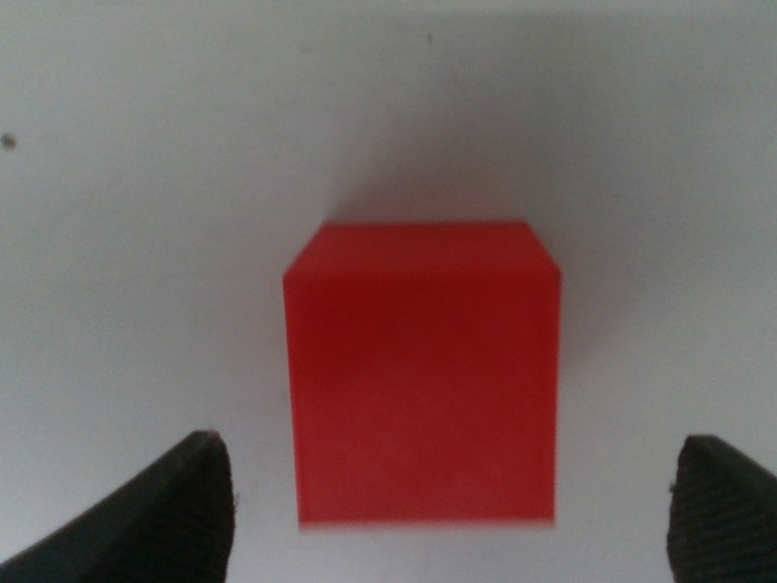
For the fingertips to be even with the red cube, the arm must advance 25 millimetres.
To center the red cube on the tool axis, the gripper moves 4 millimetres to the left and 8 millimetres up.
